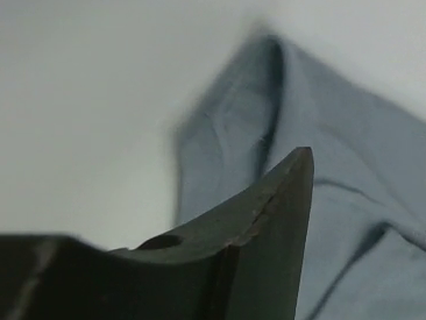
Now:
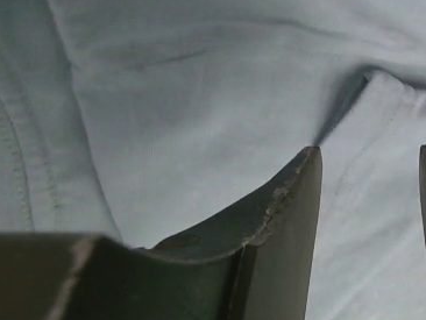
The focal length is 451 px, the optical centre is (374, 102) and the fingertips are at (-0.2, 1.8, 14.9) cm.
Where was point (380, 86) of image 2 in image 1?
[389, 236]
